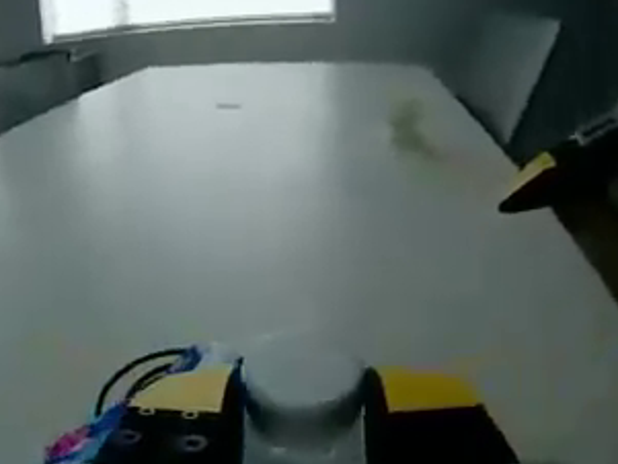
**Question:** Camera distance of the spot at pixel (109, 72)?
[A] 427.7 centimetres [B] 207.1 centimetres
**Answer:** [B]

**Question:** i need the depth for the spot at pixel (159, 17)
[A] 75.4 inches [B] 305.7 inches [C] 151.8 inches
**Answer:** [A]

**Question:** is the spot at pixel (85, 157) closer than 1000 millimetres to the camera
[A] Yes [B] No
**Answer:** [A]

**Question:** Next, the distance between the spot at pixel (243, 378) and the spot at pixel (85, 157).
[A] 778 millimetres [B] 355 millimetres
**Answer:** [A]

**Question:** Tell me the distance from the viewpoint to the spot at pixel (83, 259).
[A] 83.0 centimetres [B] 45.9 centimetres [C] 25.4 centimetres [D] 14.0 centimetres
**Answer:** [B]

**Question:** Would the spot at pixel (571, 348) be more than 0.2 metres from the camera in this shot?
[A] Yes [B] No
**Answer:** [A]

